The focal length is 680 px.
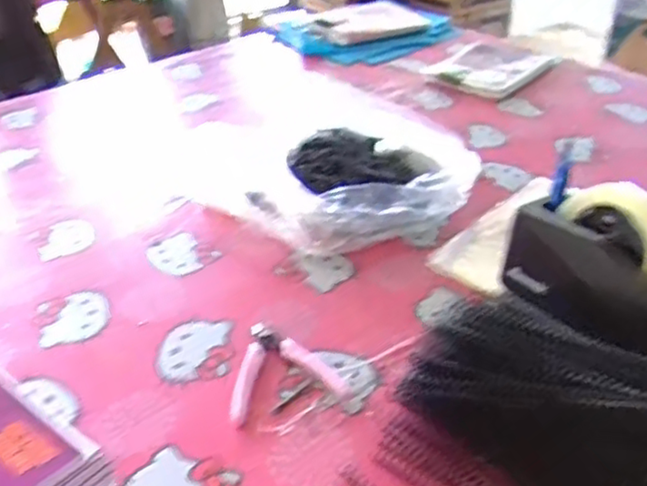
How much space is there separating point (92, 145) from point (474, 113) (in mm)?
632

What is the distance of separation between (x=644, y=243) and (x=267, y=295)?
0.356 metres

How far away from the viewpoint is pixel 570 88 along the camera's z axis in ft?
3.957

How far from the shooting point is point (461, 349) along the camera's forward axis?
0.536 m

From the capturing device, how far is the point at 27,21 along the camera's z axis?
5.475 feet

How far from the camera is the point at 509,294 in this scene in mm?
684

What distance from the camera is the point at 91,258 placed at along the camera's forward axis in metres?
0.763

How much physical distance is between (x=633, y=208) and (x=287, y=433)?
0.349 meters

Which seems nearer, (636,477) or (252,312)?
(636,477)

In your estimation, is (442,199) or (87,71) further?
(87,71)

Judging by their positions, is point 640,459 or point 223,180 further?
point 223,180

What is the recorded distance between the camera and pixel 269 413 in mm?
570

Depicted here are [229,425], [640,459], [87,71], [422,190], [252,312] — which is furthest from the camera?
[87,71]

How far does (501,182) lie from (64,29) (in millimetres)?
2140

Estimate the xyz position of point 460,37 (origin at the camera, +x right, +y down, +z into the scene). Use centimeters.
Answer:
(27.6, -41.5, 138.8)

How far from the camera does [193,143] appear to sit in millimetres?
1019

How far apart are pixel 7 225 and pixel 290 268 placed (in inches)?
14.95

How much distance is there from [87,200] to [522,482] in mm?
651

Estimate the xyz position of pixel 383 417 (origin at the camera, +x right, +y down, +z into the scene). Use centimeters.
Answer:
(4.9, 14.4, 56.6)

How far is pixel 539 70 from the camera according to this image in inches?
49.18

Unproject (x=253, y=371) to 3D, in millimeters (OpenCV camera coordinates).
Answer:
(-63, 115, 603)

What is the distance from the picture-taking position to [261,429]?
0.558 m

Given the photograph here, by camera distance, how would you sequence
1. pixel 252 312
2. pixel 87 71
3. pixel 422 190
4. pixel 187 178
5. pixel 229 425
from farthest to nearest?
pixel 87 71 > pixel 187 178 > pixel 422 190 > pixel 252 312 > pixel 229 425
